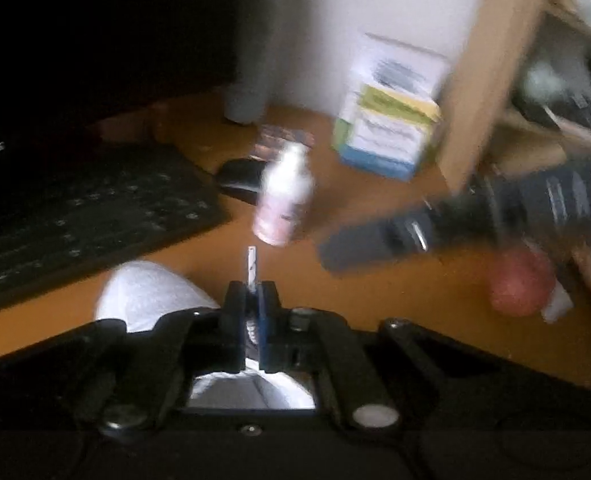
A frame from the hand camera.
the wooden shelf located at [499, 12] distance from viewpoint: 460 millimeters.
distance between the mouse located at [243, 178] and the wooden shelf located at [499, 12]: 406 millimeters.
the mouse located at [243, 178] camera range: 457 millimeters.
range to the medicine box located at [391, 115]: 503 millimeters.
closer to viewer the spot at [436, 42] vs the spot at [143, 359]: The spot at [143, 359].
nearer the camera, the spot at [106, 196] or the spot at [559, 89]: The spot at [106, 196].
